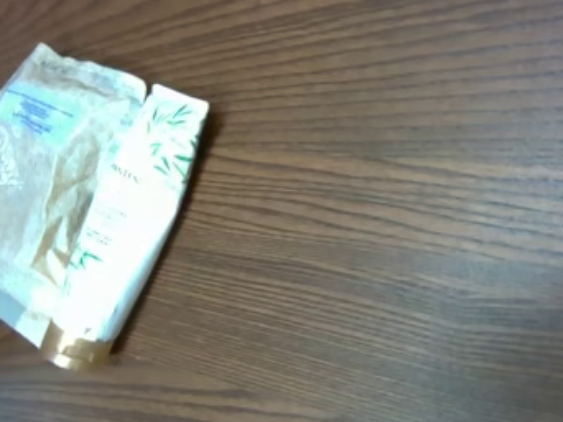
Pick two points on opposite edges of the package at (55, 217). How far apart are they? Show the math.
Real size: about 22.1 cm
Opposite edges: (6, 321), (124, 75)
Apparent size = sqrt((124 - 6)^2 + (321 - 75)^2) = 273 px
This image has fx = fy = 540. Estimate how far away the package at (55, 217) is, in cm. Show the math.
Distance = focal length * real size / apparent size = 540 * 22.1 / 273 = 43.7 cm
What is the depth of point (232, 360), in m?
0.375
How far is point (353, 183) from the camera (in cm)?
33.8
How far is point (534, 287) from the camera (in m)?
0.293
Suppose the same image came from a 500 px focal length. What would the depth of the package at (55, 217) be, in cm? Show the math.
Distance = focal length * real size / apparent size = 500 * 22.1 / 273 = 40.5 cm
